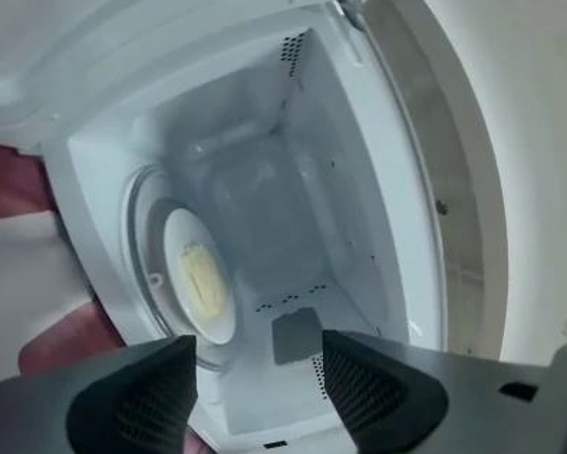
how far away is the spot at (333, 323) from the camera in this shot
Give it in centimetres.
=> 27.6 cm.
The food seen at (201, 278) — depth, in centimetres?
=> 22.1 cm.
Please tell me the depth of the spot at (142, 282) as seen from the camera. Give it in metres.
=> 0.139 m.
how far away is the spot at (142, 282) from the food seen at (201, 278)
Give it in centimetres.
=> 8.5 cm.
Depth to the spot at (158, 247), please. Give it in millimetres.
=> 173 mm.
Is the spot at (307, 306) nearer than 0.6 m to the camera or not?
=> Yep.
